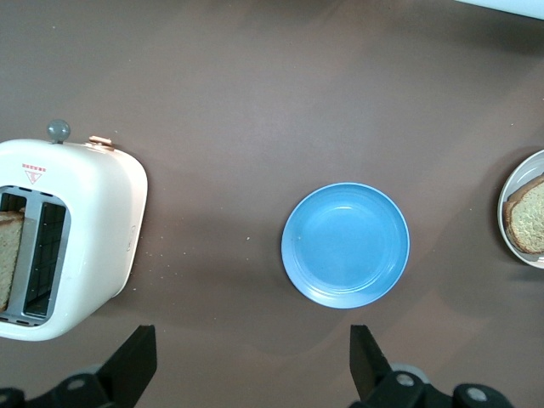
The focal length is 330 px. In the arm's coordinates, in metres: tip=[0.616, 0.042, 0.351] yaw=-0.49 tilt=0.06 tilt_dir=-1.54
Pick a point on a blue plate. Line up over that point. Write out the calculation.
Blue plate: at (345, 243)
Going straight down, the gripper lands at: (262, 215)
Error right in the image ≈ 0.132 m
Error up in the image ≈ -0.048 m
Image right, in the arm's axes = (cos(yaw), sin(yaw)) = (cos(-0.49), sin(-0.49)) = (0.882, -0.471)
Image up, in the arm's axes = (-sin(yaw), cos(yaw)) = (0.471, 0.882)
Move = error right × image right + error up × image up = 0.132 × (0.882, -0.471) + (-0.048) × (0.471, 0.882) = (0.094, -0.105) m
New position = tip + move = (0.616, 0.042) + (0.094, -0.105) = (0.710, -0.063) m
Length of the move = √(0.094² + (-0.105)²) = 0.141 m
Lined up already (within 0.02 m)? 0.141 ≥ 0.02, so no
